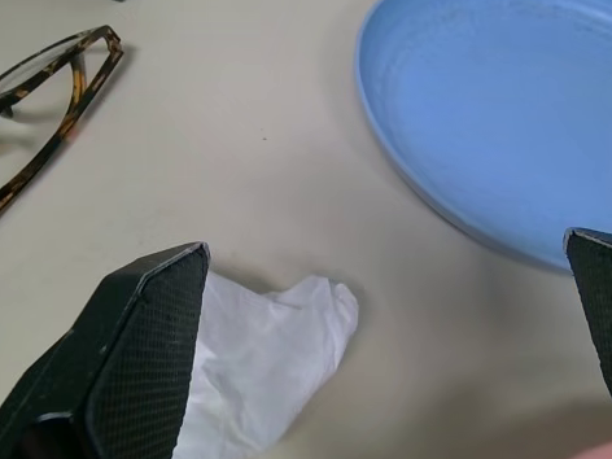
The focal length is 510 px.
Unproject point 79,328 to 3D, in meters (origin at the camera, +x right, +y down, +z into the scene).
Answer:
(-0.029, 0.013, 0.068)

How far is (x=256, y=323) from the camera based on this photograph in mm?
162

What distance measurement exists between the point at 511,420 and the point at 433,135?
0.395 ft

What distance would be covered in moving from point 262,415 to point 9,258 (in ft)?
0.381

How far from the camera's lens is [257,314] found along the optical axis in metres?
0.164

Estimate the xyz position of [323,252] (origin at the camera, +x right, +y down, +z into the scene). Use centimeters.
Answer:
(0.7, 0.9, 19.6)

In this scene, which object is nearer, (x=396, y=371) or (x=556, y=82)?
(x=396, y=371)

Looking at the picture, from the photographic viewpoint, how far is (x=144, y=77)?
243 mm

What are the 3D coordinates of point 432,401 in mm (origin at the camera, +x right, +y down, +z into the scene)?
(42, 57, 168)

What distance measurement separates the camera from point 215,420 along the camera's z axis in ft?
0.485

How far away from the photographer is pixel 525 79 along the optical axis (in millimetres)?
247

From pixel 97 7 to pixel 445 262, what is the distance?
219 mm

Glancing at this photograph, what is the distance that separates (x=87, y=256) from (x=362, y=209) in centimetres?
10.7

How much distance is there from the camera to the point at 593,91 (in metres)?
0.246

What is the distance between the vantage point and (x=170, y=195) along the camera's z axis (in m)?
0.211

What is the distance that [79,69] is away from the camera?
23.0 cm

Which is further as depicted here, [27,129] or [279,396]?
[27,129]

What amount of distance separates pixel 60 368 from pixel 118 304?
1.1cm

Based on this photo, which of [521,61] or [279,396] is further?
[521,61]

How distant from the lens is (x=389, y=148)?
20.4cm

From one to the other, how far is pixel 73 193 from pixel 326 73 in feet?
0.411
